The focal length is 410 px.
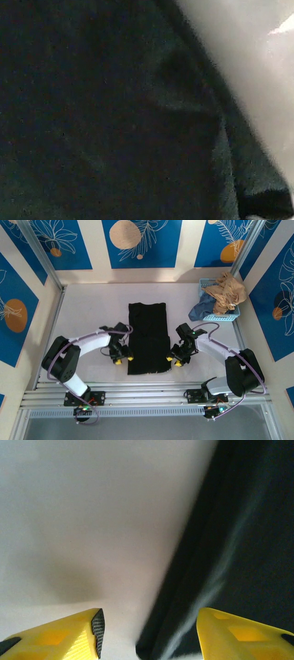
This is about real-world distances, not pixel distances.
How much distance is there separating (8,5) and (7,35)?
1.1 centimetres

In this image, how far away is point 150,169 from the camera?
12.9 centimetres

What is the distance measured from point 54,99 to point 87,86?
1.7 centimetres

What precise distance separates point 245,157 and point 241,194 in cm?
1.3

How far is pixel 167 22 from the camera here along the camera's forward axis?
9.2cm

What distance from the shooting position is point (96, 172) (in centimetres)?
14.6

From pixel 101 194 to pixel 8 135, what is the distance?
0.04 meters

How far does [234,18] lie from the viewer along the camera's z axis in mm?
91

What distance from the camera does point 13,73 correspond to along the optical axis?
133 millimetres

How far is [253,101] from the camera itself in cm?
10.6

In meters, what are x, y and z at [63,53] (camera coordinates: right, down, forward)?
(-0.022, -0.015, 0.115)

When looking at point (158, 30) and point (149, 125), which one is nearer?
point (158, 30)

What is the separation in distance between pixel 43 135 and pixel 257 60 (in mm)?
82

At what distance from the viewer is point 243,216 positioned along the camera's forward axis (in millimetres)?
125

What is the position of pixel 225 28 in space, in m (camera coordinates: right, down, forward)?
(0.018, -0.019, 0.095)

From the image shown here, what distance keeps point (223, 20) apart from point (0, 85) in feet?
0.26

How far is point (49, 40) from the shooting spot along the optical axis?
11.5 cm

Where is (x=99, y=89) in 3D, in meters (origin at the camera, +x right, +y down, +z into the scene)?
(-0.013, -0.006, 0.118)

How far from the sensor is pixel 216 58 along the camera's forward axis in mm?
102
